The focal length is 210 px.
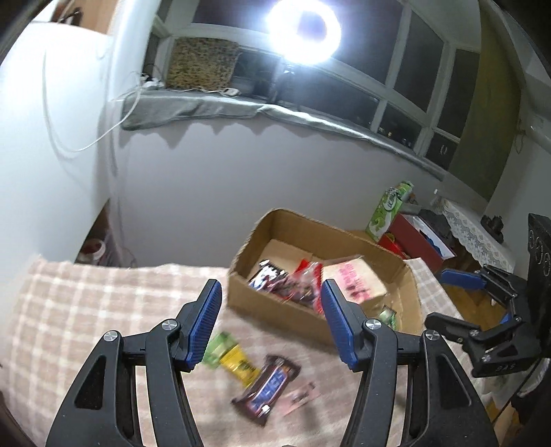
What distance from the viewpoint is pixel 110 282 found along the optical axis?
215 millimetres

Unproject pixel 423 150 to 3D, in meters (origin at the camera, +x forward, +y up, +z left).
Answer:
(1.646, 0.801, -1.544)

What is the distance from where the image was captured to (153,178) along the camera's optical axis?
1.864 feet

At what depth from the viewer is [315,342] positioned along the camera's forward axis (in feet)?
0.77

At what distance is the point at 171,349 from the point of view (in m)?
0.06

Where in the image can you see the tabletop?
(86, 303)

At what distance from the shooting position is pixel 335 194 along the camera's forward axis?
79.9 centimetres

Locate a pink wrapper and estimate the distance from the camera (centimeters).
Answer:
[300, 395], 17.3 centimeters

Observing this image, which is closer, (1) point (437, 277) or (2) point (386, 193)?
(1) point (437, 277)

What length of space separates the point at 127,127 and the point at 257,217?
1.758 ft

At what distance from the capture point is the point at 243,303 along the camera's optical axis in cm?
23.2

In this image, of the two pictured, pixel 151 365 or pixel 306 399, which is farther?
pixel 306 399

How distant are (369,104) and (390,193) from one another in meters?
0.97

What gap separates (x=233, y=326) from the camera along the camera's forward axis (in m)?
0.23

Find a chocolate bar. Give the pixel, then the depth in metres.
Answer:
[267,385], 0.163 metres

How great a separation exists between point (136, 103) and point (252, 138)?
1.184ft

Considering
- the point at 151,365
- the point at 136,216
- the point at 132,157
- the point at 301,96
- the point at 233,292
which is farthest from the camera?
the point at 301,96

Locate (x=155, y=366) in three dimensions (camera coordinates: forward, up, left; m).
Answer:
(0.050, -0.045, 0.038)

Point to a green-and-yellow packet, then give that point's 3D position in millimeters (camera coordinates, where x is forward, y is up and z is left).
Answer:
(231, 358), at (191, -136, 43)

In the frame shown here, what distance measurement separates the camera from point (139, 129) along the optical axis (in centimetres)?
46.3

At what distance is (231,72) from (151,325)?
1.23 meters
